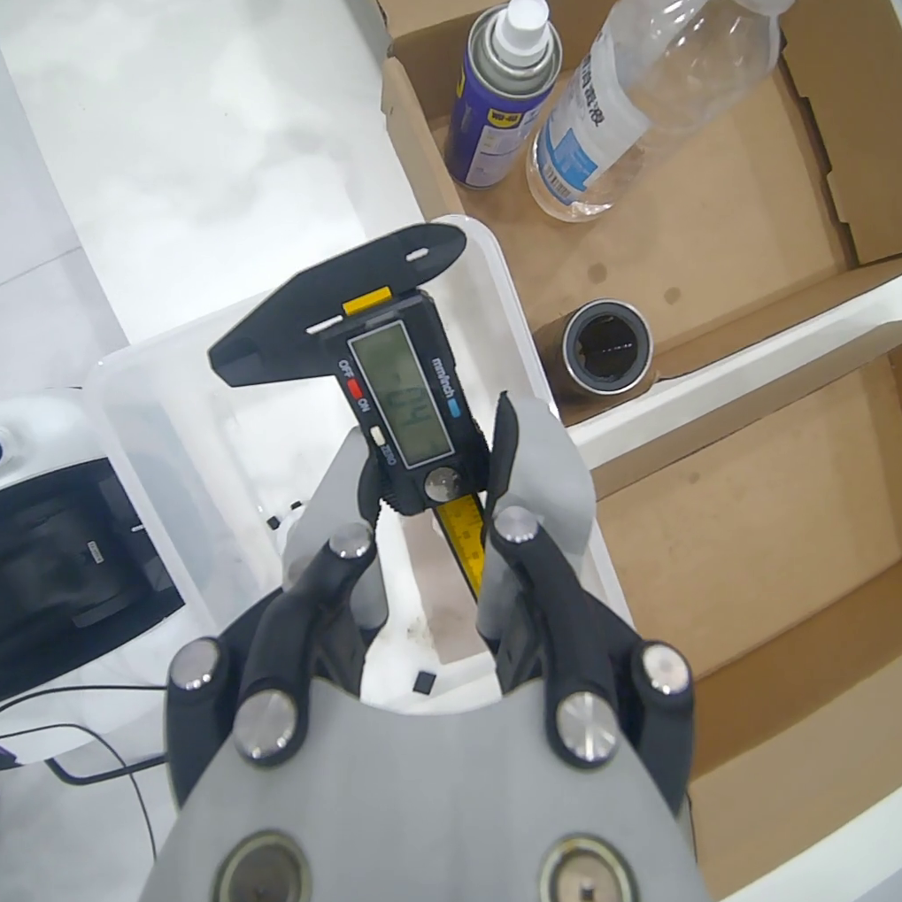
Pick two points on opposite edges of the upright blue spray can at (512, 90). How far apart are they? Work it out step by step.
True size ≈ 4.2 cm
Opposite edges: (459, 80), (547, 98)
Size in pixels = √((547 - 459)² + (98 - 80)²) = 90 px
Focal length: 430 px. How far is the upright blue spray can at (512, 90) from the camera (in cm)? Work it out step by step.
Depth = focal length × true size / size in pixels = 430 × 4.2 / 90 = 20.1 cm
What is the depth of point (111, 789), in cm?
98.2
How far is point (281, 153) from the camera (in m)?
0.260
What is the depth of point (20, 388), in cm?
91.4
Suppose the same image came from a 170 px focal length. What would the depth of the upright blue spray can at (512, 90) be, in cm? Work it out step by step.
Depth = focal length × true size / size in pixels = 170 × 4.2 / 90 = 7.9 cm
